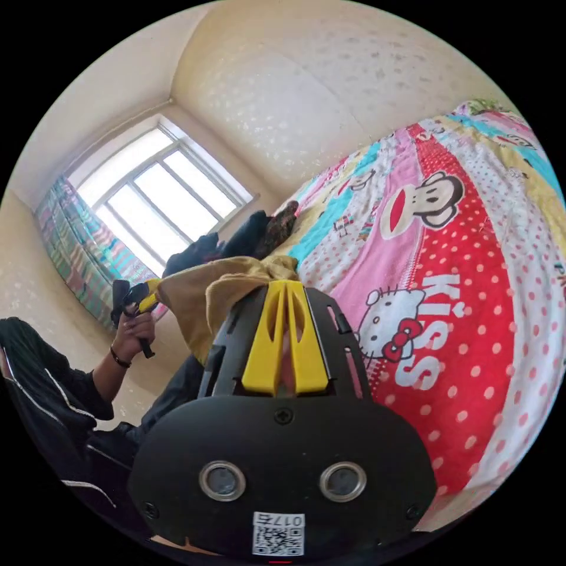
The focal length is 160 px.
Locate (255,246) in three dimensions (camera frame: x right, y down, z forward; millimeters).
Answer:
(-124, -189, 752)

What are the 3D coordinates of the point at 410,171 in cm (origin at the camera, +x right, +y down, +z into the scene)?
(41.9, -37.6, 35.3)

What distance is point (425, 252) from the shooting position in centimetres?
18.4

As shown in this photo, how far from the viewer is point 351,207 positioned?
488 millimetres

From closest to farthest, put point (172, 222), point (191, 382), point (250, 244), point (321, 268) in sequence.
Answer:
point (321, 268) → point (191, 382) → point (250, 244) → point (172, 222)

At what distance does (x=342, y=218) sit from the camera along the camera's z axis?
475 mm

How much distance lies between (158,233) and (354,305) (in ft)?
7.644

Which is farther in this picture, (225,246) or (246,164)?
(246,164)

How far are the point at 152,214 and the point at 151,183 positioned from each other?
50.9 centimetres

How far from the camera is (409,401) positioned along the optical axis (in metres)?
0.092

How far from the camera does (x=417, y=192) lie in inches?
10.78

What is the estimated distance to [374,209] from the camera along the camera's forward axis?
39.2cm

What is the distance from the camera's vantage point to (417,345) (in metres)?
0.121

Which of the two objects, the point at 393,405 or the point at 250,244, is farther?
the point at 250,244

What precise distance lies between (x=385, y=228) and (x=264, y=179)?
245.6cm

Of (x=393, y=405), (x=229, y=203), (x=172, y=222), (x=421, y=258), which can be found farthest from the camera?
(x=229, y=203)

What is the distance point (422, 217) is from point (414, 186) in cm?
16.2

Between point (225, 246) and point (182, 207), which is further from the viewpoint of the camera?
point (182, 207)

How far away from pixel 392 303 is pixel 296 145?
7.009 ft

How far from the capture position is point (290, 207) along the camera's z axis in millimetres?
763

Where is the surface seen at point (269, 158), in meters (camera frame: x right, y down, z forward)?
(-0.164, -1.730, 1.826)

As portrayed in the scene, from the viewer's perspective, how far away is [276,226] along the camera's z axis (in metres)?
0.698

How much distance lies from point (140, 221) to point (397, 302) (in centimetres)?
251.7
